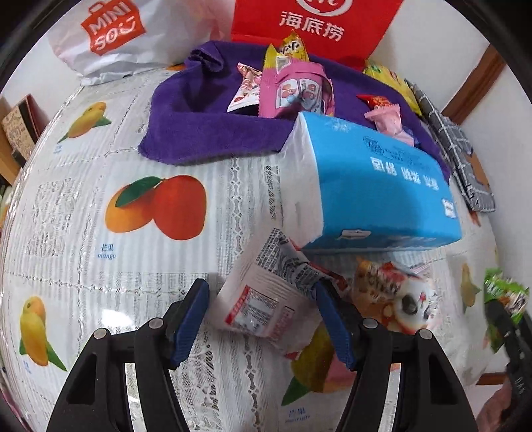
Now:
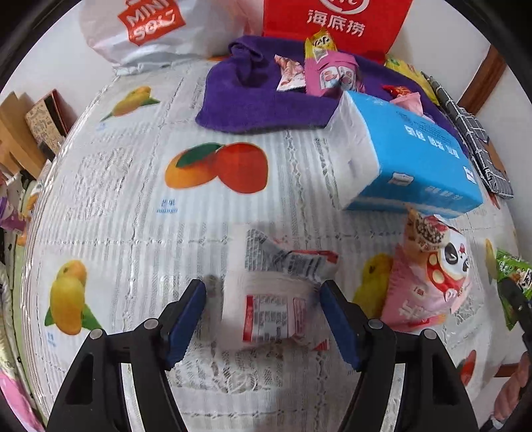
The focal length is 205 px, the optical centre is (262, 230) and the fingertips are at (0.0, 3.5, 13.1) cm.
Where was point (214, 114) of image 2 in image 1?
[155, 142]
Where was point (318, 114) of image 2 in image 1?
[270, 138]
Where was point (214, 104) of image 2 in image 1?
[155, 130]
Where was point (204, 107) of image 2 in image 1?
[148, 132]
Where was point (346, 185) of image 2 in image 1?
[293, 231]
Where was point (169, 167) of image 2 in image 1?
[109, 206]
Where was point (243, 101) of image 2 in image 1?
[182, 128]
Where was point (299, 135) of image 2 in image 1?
[247, 164]
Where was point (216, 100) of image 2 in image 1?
[157, 126]
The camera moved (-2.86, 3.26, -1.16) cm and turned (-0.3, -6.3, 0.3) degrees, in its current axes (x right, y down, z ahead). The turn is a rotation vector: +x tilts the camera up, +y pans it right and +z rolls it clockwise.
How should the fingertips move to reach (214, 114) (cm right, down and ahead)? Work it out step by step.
Same point in image 1: (155, 142)
Lens distortion: too large to triangulate
Estimated depth ≈ 15.7 cm
Right of the camera ≈ -4.3 cm
Down from the camera ≈ -10.4 cm
Offset = (right, down, depth) - fingertips = (-4.3, -10.4, 15.7) - (0.0, 3.5, 13.1) = (-4.3, -13.9, 2.6) cm
Is that point where the fingertips would close? no
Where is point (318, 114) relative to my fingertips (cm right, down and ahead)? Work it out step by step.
Same point in image 1: (270, 138)
Lens distortion: too large to triangulate
Estimated depth ≈ 15.6 cm
Right of the camera ≈ 5.0 cm
Down from the camera ≈ -10.4 cm
Offset = (right, down, depth) - fingertips = (5.0, -10.4, 15.6) - (0.0, 3.5, 13.1) = (5.0, -13.9, 2.5) cm
Is that point where the fingertips would close? no
